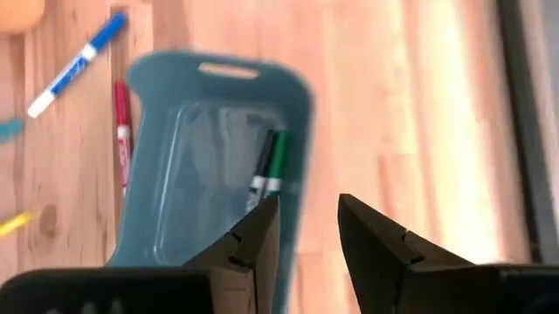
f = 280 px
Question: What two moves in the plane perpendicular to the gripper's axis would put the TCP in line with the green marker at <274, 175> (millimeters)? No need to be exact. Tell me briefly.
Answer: The gripper should go 21 mm left and 57 mm down.

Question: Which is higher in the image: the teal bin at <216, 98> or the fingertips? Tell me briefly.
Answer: The teal bin at <216, 98> is higher in the image.

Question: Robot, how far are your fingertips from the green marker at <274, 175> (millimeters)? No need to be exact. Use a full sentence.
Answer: From the fingertips, the distance to the green marker at <274, 175> comes to 164 mm.

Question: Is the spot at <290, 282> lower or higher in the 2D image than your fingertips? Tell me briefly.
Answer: In the 2D image, the spot at <290, 282> appears lower than the fingertips.

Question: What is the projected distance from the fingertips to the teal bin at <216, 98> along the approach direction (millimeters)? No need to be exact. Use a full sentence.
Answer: The along-axis distance from the fingertips to the teal bin works out to 187 mm.

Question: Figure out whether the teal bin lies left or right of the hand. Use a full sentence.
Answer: To line up with the teal bin, the gripper must shift left.

